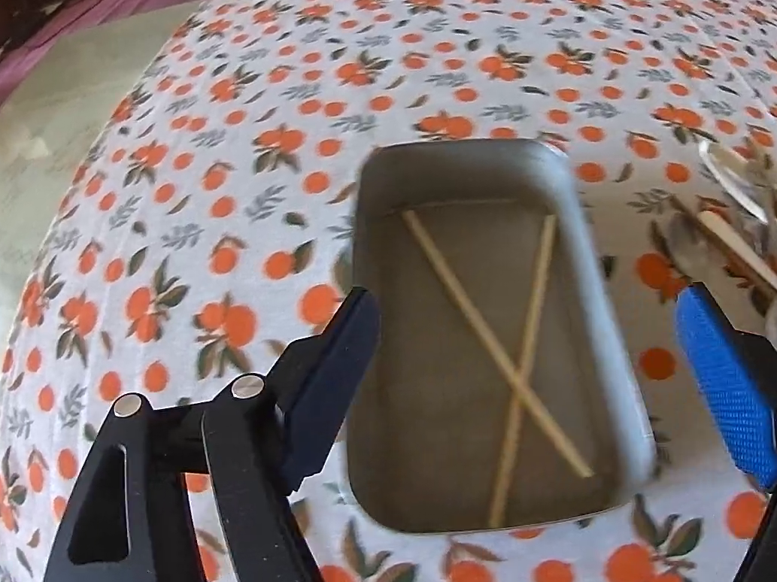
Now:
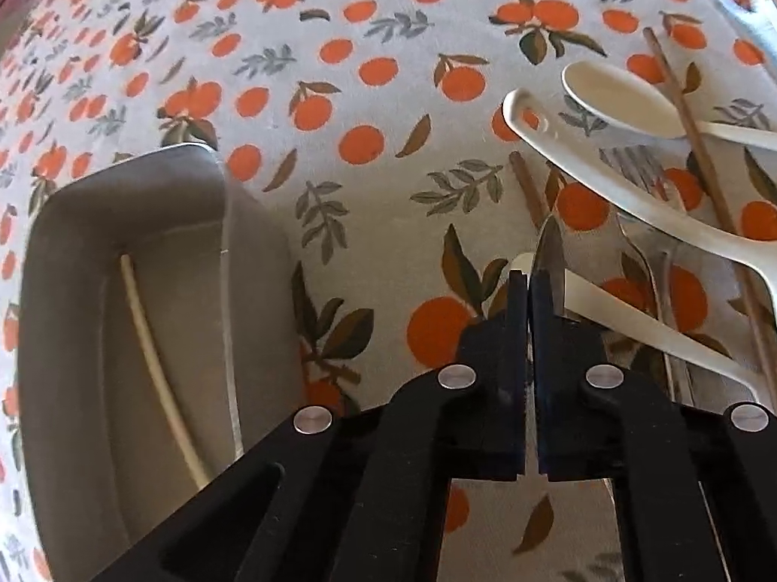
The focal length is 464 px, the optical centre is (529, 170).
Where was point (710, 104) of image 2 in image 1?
out of view
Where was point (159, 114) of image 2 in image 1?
[415, 128]
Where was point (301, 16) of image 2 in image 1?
[524, 89]
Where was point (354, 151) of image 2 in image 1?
[587, 175]
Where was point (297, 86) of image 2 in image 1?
[538, 133]
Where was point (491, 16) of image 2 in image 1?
[653, 114]
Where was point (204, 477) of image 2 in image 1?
[488, 357]
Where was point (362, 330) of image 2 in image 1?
[608, 266]
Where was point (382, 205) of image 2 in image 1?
[611, 205]
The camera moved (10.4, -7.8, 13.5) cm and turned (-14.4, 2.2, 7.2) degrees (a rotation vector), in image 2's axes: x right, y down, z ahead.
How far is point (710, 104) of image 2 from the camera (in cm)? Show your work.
In image 1: out of view, so can't triangulate
Depth by eye ≈ 22.0 cm
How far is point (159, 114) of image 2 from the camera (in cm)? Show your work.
In image 1: (415, 128)
Lens distortion: too large to triangulate
Depth by eye ≈ 20.6 cm
